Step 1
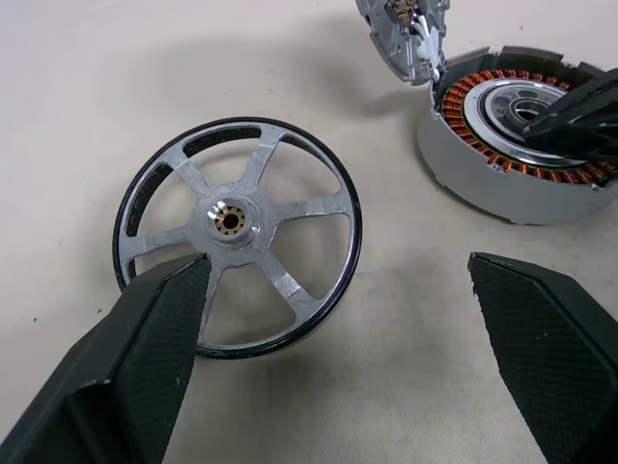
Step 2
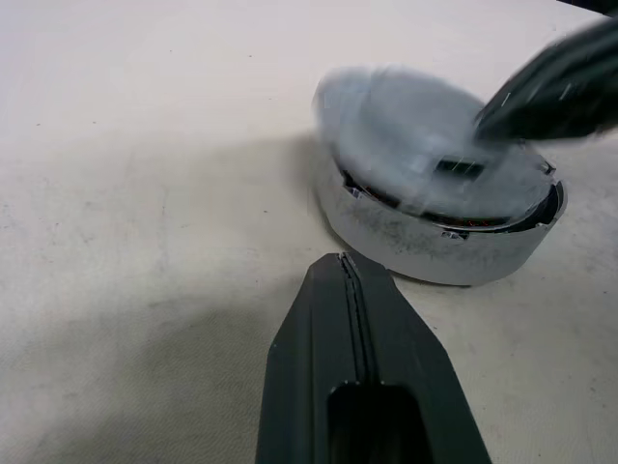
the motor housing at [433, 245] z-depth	10.9 cm
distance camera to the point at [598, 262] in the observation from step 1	14.3 cm
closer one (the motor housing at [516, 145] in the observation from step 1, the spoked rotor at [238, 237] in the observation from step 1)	the spoked rotor
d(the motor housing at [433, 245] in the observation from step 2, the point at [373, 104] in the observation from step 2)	5.0 cm
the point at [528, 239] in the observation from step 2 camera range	11.2 cm
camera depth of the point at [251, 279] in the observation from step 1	13.9 cm
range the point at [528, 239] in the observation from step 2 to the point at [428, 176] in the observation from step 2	3.6 cm
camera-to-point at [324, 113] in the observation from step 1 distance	18.5 cm
